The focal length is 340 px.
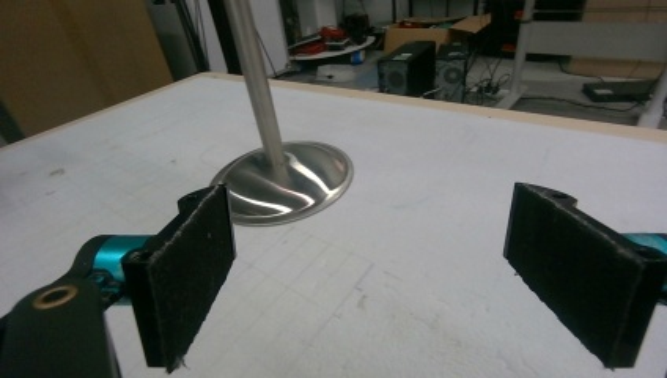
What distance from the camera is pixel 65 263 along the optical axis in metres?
0.283

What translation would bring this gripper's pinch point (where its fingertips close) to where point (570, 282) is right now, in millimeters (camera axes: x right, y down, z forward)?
(44, 14, -37)

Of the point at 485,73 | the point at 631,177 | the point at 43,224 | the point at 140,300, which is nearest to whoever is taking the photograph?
the point at 140,300

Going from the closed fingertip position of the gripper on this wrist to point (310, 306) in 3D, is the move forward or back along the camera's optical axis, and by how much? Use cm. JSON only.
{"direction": "forward", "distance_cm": 10.6}

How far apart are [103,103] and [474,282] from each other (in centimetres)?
209.1

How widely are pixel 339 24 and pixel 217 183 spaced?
132.31 inches

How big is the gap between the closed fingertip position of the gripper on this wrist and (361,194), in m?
0.197

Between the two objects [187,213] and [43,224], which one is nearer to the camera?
[187,213]

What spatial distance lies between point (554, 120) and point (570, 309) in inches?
14.56

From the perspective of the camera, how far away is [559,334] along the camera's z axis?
0.599 feet

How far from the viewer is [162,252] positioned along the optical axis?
66mm

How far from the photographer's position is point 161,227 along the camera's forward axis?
30.8 cm

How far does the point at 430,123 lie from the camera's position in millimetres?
407

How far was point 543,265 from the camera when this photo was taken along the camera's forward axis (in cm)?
8.5

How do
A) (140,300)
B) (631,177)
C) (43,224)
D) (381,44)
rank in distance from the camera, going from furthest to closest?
(381,44)
(43,224)
(631,177)
(140,300)

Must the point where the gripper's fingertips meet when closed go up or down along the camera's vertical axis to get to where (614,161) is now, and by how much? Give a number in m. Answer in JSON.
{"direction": "up", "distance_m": 0.030}

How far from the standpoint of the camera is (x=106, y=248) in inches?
2.88

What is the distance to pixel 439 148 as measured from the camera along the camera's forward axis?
1.171ft

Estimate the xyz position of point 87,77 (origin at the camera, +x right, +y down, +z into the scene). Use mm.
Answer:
(-1225, -550, 1690)

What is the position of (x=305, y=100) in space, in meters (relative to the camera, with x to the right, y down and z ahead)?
(-0.042, -0.136, 0.526)

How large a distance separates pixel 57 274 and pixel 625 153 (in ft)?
1.637

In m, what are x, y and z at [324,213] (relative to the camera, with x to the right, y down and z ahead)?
(-0.007, 0.021, 0.294)

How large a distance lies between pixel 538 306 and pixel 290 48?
3063mm

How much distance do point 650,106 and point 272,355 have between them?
1971mm

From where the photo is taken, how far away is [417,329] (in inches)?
7.71

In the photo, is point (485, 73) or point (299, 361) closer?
point (299, 361)

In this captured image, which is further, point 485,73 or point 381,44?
point 381,44
